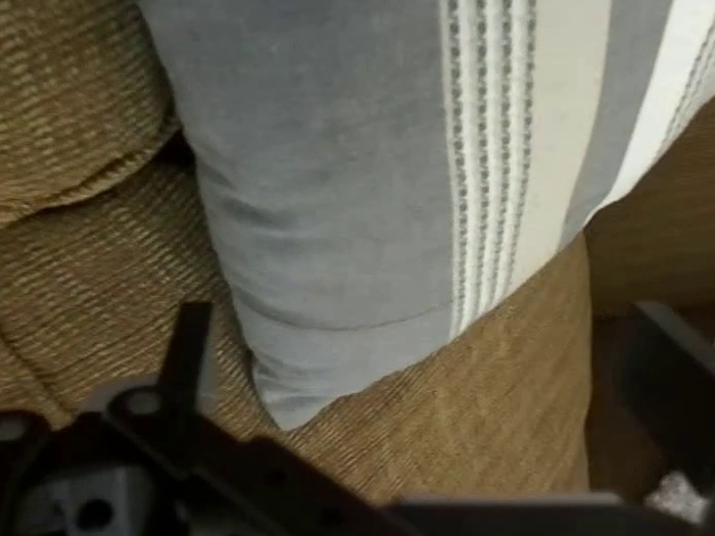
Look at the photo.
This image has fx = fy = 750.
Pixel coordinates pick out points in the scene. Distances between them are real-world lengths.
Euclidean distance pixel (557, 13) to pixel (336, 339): 13 centimetres
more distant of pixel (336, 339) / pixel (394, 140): Pixel (336, 339)
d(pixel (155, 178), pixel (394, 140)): 11 centimetres
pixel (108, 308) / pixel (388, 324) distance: 11 centimetres
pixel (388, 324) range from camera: 26 centimetres
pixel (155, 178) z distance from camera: 27 centimetres
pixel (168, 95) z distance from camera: 24 centimetres
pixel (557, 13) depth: 20 centimetres
